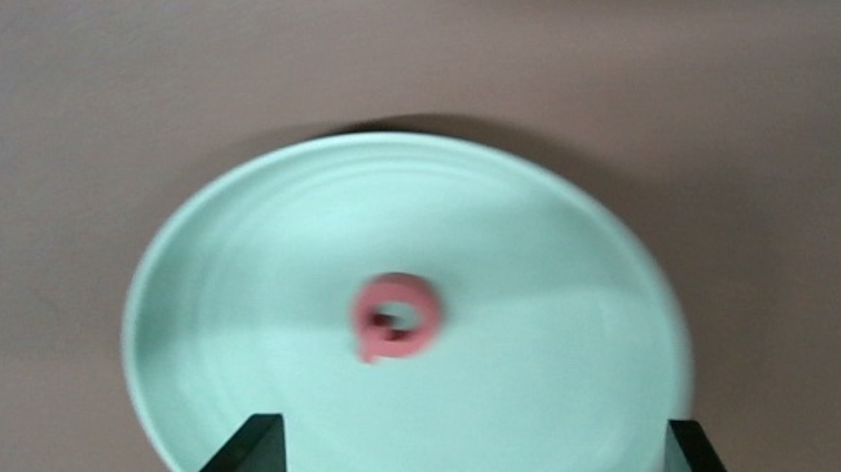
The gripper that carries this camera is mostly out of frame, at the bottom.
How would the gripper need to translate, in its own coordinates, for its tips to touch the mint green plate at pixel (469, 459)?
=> Left by 10 mm, then down by 53 mm, then forward by 104 mm
